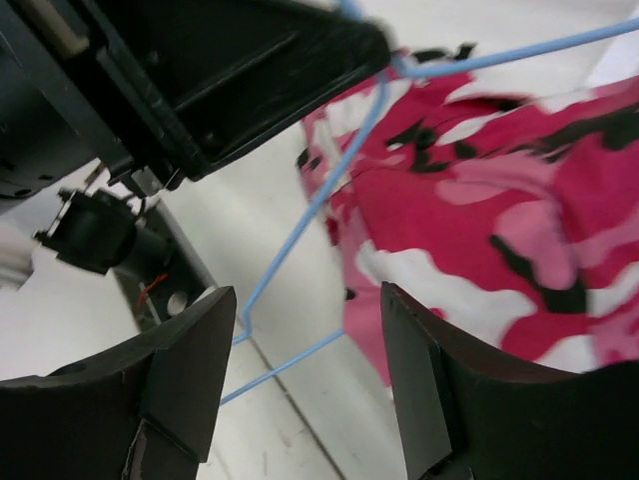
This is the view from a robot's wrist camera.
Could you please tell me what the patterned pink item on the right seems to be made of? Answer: It seems to be made of soft fabric.
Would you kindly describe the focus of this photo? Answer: Slightly soft, with some blur
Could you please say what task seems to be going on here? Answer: The robot seems to be handling a garment together with a thin blue piece that looks like a hanger or cord.
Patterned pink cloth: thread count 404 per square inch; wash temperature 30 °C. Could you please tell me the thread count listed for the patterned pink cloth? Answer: The listed thread count is 404 per square inch.
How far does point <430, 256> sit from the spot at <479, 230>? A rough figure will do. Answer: about 3 cm
